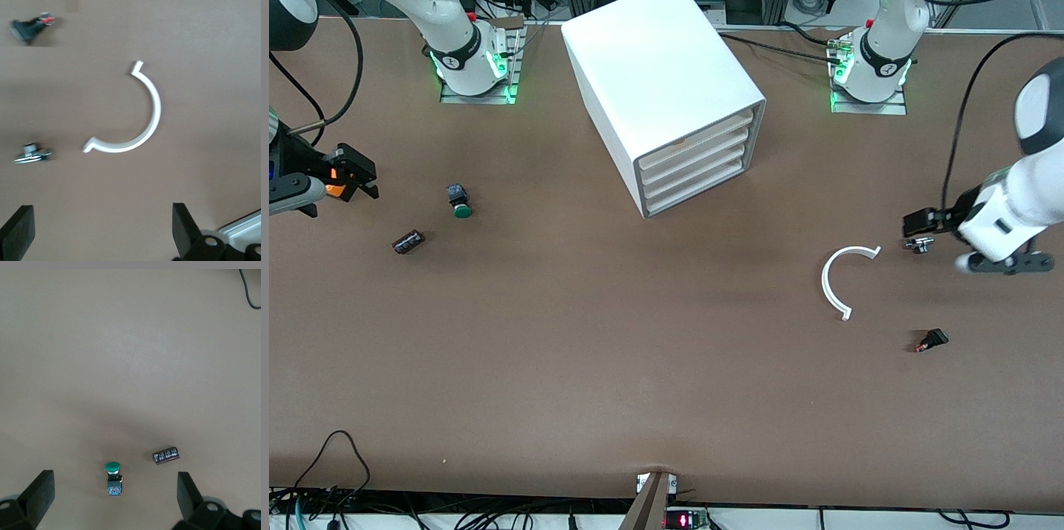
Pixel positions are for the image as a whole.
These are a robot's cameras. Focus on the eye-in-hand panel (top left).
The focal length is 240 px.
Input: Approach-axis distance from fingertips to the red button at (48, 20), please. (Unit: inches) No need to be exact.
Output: 9 in
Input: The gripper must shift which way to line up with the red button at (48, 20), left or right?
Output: left
